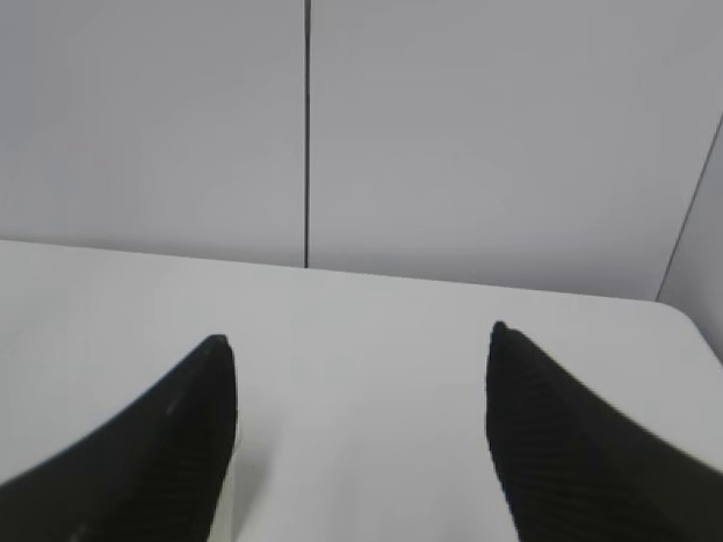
I need to know: is the spot at (x=369, y=243) over 0.3 m from the camera? (yes/no)
=> yes
depth of the spot at (x=35, y=15)
=> 0.485 m
Pick the farther one: the spot at (x=149, y=31) or the spot at (x=585, y=425).
=> the spot at (x=149, y=31)
distance from camera to the spot at (x=463, y=275)?
=> 0.606 m
The spot at (x=250, y=524) is it farther from camera than the spot at (x=492, y=149)? (yes/no)
=> no
what's the real distance the spot at (x=250, y=524) to the spot at (x=463, y=275)
=> 0.342 m
